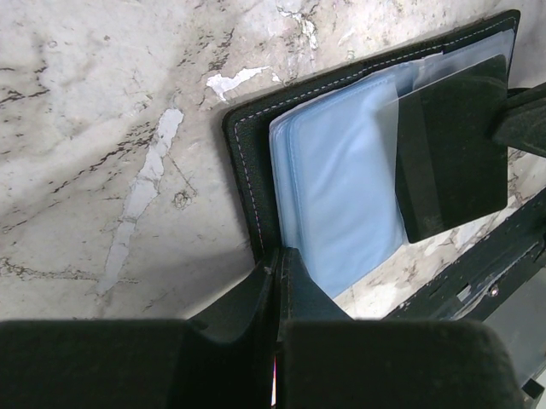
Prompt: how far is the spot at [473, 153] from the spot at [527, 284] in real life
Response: 0.302 metres

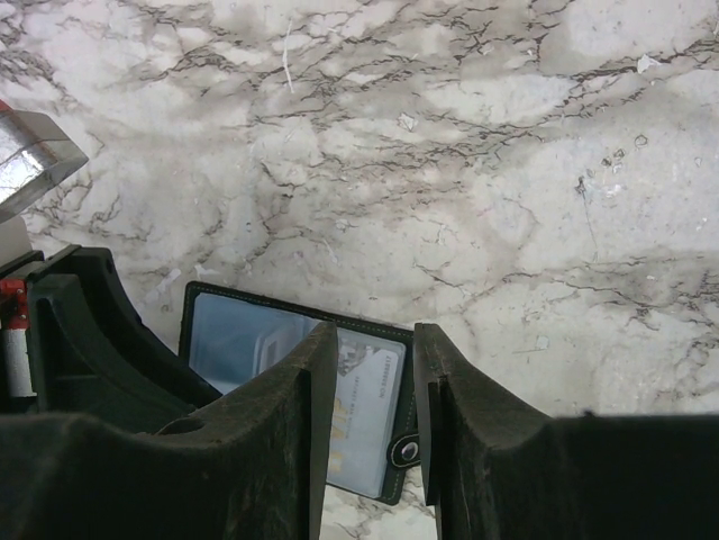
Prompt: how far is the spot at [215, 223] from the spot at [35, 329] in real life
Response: 0.139 metres

